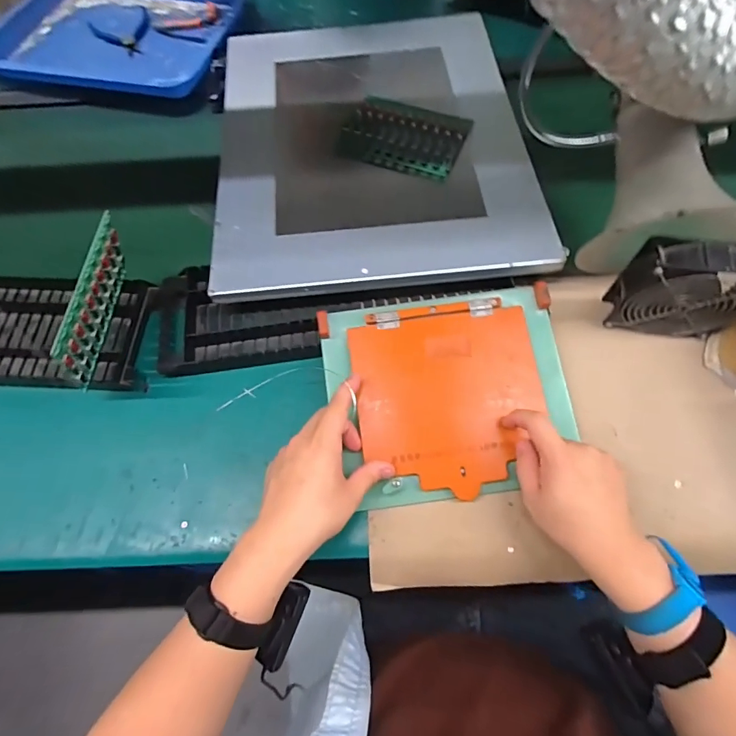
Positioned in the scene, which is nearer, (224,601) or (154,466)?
(224,601)

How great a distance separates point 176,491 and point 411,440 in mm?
258

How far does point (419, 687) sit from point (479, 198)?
522 mm

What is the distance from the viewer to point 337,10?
84.0cm

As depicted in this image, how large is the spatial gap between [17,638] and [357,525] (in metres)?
1.31

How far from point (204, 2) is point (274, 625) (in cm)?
110.1

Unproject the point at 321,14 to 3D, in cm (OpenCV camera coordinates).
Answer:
(-8.9, -67.4, 83.2)

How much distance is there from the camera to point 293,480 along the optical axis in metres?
0.39

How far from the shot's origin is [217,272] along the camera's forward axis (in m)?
0.52

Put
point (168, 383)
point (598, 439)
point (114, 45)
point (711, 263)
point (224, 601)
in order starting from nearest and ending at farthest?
point (224, 601) → point (711, 263) → point (598, 439) → point (168, 383) → point (114, 45)

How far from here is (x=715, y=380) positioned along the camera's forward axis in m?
0.49

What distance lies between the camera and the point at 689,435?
1.514 ft

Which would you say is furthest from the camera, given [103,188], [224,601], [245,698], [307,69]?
[245,698]

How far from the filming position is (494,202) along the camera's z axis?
542 millimetres

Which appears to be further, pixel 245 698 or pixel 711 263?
pixel 245 698

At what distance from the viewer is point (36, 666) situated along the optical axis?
1.21 meters

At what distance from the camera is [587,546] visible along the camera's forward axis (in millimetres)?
375

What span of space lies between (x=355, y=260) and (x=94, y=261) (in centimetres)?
27.5

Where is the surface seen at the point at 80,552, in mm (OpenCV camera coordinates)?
(-297, 190, 449)

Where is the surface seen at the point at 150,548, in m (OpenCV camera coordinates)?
(-0.223, 0.186, 0.447)

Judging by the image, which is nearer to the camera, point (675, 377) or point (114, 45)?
point (675, 377)

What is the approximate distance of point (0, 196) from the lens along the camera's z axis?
2.734 feet

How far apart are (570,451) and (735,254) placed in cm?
26.0
